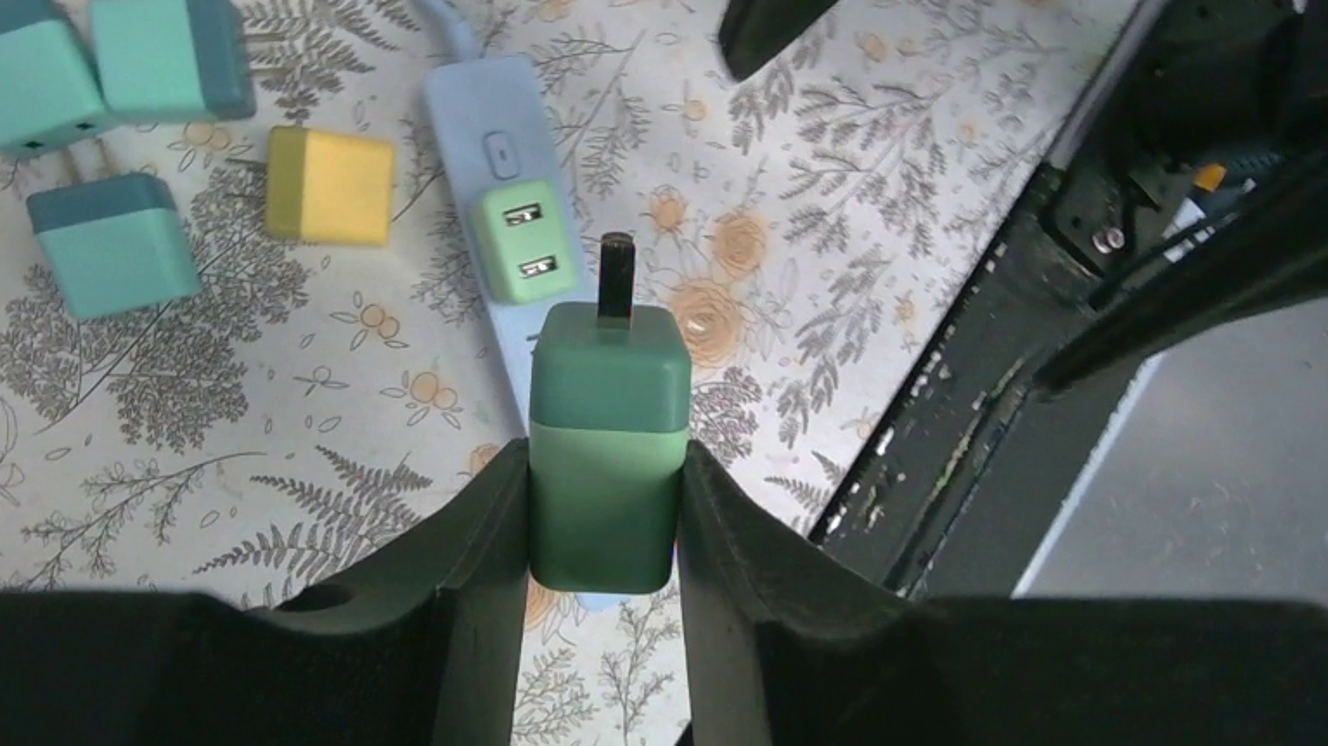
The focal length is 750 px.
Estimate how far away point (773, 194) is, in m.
0.355
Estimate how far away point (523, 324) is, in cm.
29.9
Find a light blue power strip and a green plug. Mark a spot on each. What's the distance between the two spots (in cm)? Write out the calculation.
Light blue power strip: at (490, 134), depth: about 28.9 cm
Green plug: at (610, 431), depth: about 12.2 cm
Offset in the image plane: about 10.9 cm
Depth offset = 28.9 - 12.2 = 16.7 cm
Total distance = sqrt(offset in the image plane^2 + depth offset^2) = sqrt(10.9^2 + 16.7^2) = 19.9 cm
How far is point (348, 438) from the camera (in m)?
0.310
